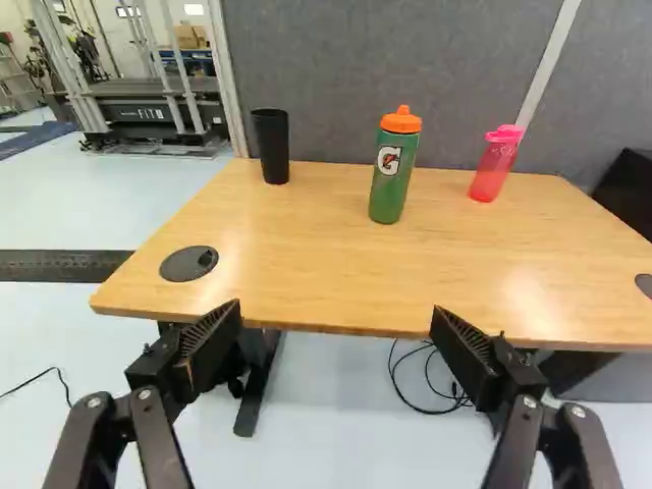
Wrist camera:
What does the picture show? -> Two black robot grippers face a wooden table holding a black cup, a green bottle with an orange cap and a pink bottle, with grey partitions behind.
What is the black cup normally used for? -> Holding drinks
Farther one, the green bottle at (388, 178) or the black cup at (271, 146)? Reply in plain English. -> It's the black cup.
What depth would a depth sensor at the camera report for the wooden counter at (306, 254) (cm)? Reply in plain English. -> I'd say 43.3 centimetres.
